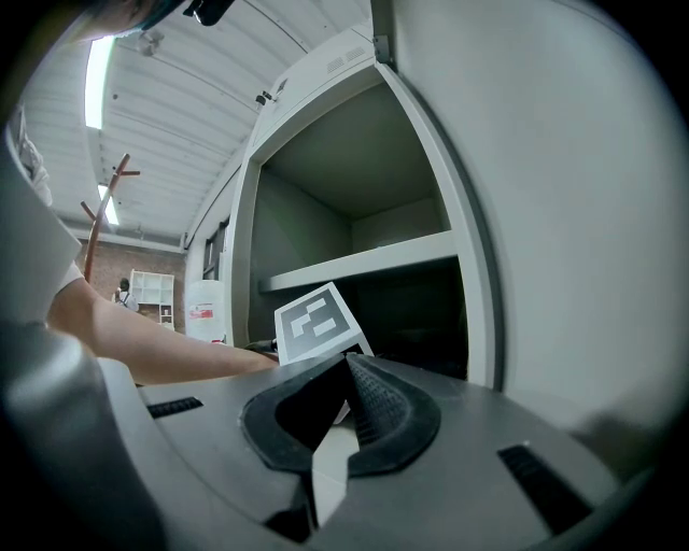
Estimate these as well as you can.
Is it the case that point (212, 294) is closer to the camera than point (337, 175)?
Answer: nope
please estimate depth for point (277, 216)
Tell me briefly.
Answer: Relative to the camera, point (277, 216) sits at a depth of 12.0 inches.
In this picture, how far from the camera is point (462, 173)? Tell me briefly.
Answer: The estimated depth of point (462, 173) from the camera is 2.7 inches.
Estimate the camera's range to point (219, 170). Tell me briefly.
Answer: Measured from the camera, point (219, 170) is 63.3 inches away.
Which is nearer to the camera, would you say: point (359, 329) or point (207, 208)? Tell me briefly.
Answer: Checking point (359, 329) against point (207, 208), the one with less depth is point (359, 329).
